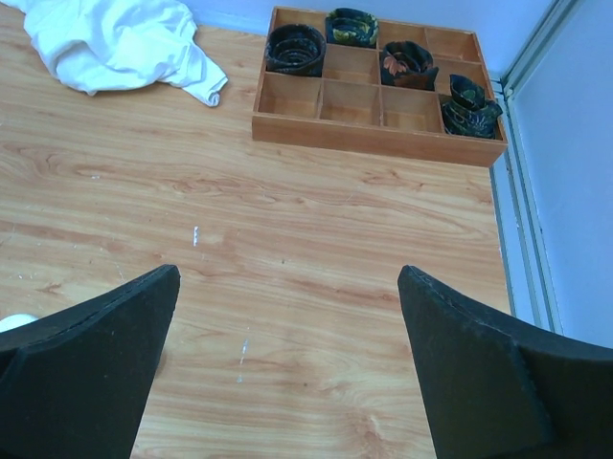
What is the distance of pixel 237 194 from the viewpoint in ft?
1.558

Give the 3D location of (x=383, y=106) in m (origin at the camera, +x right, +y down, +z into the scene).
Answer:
(0.115, -0.175, 0.538)

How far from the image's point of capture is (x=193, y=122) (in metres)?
0.528

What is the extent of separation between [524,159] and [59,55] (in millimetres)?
710

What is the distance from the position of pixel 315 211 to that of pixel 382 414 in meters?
0.239

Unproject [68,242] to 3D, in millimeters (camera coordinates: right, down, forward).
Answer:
(-267, 17, 420)

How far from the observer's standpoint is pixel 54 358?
0.076 meters

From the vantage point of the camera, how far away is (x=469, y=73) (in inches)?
22.90

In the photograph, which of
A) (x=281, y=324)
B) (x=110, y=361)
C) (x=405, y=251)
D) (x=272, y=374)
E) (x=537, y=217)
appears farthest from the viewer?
(x=537, y=217)

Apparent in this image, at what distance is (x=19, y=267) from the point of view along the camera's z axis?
1.310 ft

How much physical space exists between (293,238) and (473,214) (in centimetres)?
24.5

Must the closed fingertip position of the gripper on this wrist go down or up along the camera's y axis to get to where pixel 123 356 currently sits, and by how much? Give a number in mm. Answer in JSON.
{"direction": "down", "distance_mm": 17}

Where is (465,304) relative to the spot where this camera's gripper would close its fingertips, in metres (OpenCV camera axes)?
(0.052, 0.002, -0.046)

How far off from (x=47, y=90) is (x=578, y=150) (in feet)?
2.455

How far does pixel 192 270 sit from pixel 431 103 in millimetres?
399

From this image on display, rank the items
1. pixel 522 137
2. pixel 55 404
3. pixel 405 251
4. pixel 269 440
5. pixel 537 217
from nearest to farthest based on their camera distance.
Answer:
pixel 55 404, pixel 269 440, pixel 405 251, pixel 537 217, pixel 522 137

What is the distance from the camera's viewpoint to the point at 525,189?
1.865 ft

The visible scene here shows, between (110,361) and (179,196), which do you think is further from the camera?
(179,196)

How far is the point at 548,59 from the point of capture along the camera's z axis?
596 millimetres

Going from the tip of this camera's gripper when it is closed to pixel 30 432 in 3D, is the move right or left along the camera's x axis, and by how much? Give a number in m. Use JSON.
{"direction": "left", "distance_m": 0.046}

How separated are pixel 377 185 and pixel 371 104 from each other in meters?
0.135

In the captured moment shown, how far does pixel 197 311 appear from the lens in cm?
39.5

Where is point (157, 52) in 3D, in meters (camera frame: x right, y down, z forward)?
(-0.210, -0.252, 0.531)

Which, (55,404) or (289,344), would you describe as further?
(289,344)

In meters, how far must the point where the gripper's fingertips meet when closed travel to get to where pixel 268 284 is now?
0.274

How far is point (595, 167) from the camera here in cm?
46.1

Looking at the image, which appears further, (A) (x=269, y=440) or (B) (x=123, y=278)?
(B) (x=123, y=278)
